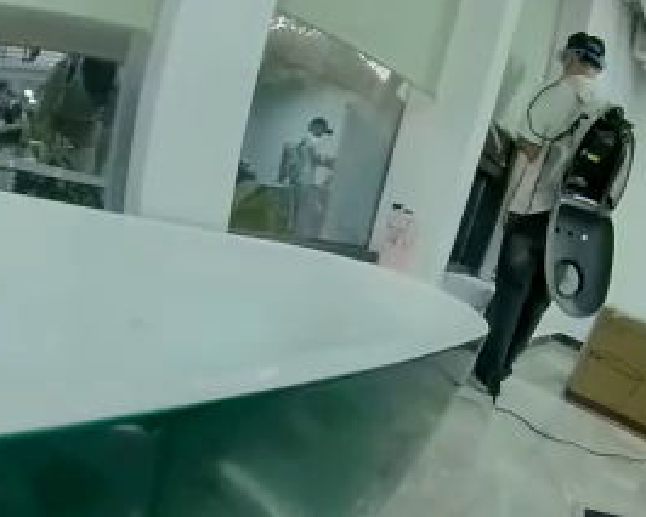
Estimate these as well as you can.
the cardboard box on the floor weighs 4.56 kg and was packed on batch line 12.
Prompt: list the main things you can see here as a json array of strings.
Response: ["white tabletop", "person wearing a pack", "figure seen in the glass", "cardboard box", "cable on the floor", "white pillars", "window blinds"]

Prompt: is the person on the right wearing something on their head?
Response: yes, a dark cap

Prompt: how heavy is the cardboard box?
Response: 4.56 kg

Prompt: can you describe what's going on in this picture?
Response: it's a tilted view of an indoor space with a glossy white tabletop filling much of the foreground. on the right, someone in dark trousers and a light top stands facing away, wearing a bulky pack with a cable running along the floor. there's a cardboard box near them, and another figure shows in the glass behind the table.

Prompt: How far from the camera would you say the point at (392, 69) is (mm)? Roughly is fine.
Response: 1186 mm.

